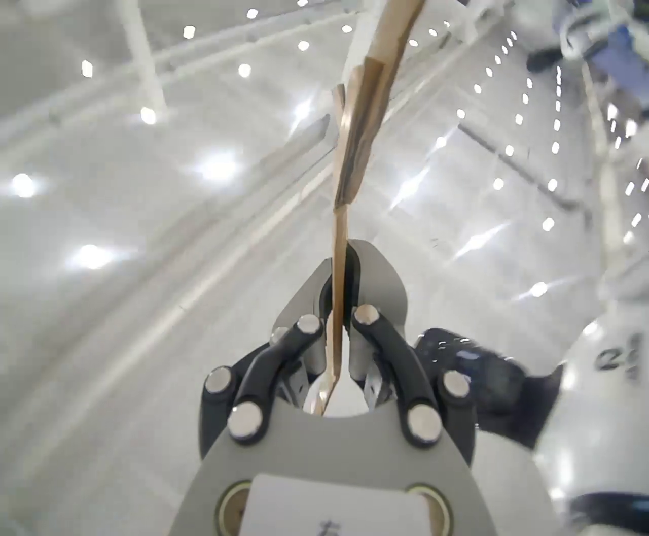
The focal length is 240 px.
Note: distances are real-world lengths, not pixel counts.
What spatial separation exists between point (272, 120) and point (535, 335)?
606.8 cm

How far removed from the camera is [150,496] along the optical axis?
2.68 m

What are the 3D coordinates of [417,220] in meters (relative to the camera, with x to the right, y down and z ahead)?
(1.688, -0.641, 4.738)

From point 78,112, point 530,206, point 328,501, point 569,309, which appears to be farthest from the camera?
point 530,206

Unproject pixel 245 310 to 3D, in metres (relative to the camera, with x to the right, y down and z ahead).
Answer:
(-1.353, 0.913, 3.829)

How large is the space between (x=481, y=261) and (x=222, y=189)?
4779 millimetres

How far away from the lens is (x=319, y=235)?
4.49 meters

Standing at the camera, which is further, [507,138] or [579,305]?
[507,138]

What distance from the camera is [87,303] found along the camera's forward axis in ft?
10.24

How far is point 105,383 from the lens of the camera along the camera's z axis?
279.8cm

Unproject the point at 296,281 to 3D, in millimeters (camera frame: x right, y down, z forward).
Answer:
(-553, 475, 4104)

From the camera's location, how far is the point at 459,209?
4.88 meters

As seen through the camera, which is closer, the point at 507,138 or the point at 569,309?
the point at 569,309

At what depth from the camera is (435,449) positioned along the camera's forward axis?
2.09 inches

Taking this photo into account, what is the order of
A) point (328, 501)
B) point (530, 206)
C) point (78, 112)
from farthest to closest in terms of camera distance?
point (530, 206), point (78, 112), point (328, 501)

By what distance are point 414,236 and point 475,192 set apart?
1.81 meters

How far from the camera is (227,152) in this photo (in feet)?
14.02

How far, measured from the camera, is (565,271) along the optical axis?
4391mm

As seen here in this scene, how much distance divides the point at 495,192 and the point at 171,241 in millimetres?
6256

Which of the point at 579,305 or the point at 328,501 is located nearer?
the point at 328,501

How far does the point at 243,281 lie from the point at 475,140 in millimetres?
6005

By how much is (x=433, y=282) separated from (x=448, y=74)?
5.88 meters

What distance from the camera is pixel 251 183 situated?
434.8 centimetres
